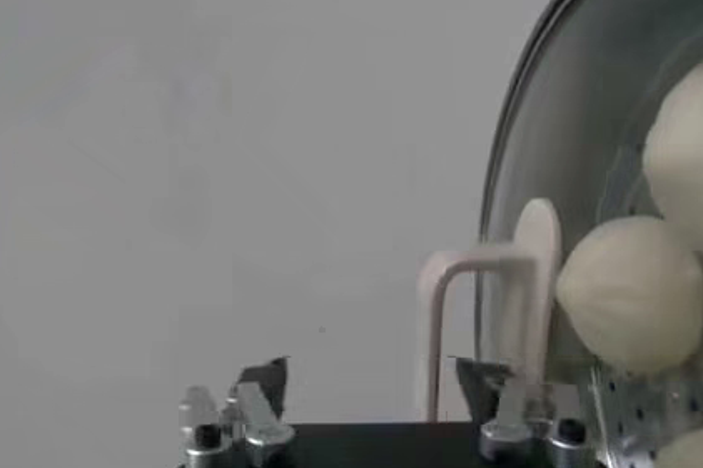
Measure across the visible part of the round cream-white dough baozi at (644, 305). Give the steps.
True span ≈ 6.7 cm
Opposite edges: (585, 239), (688, 355)
Apparent span = sqrt((688 - 585)^2 + (355 - 239)^2) = 155 px
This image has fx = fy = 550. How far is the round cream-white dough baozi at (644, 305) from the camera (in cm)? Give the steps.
Depth = focal length * true span / apparent span = 550 * 6.7 / 155 = 23.8 cm
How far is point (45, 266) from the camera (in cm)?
52.8
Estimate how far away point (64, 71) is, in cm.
50.5
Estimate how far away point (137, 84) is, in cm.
50.5
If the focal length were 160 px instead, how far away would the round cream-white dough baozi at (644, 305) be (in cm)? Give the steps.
Depth = focal length * true span / apparent span = 160 * 6.7 / 155 = 6.9 cm
